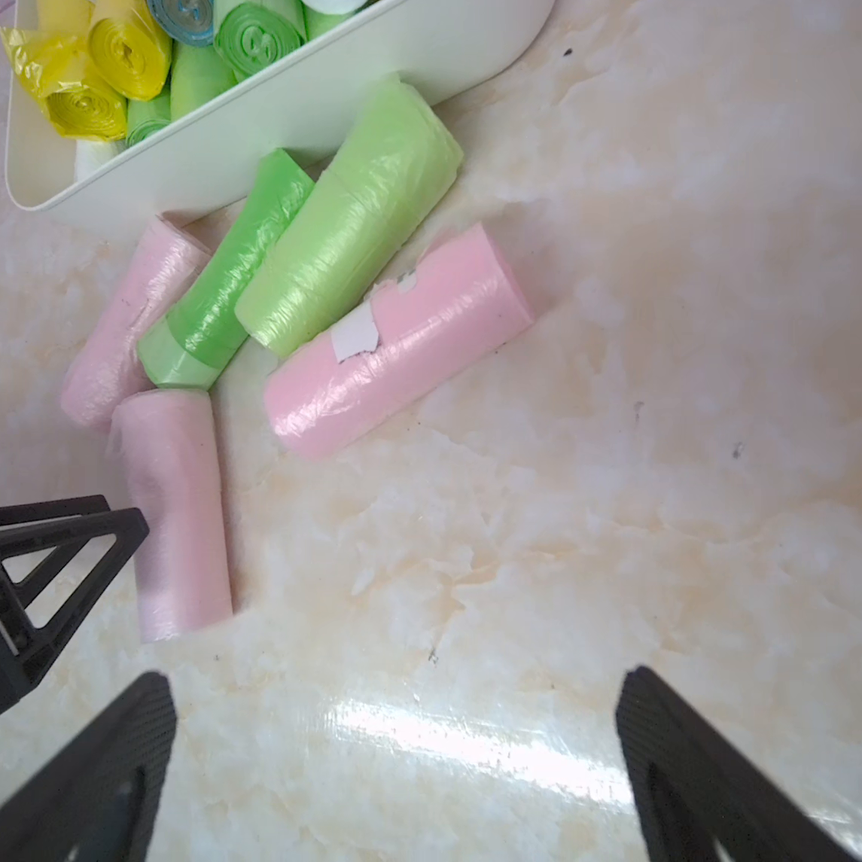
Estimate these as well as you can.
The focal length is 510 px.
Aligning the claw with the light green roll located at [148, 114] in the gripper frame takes 0.158 meters to the left and 0.103 meters up.
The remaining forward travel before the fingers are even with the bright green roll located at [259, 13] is 0.237 meters.
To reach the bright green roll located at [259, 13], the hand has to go left.
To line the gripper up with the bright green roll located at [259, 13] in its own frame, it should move 0.063 meters to the left and 0.140 meters up.
